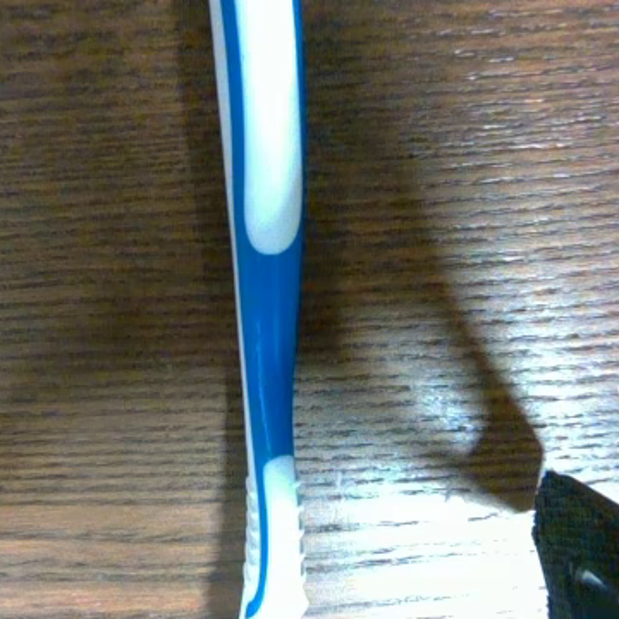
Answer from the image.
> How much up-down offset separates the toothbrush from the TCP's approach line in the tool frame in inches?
up by 2.9 in
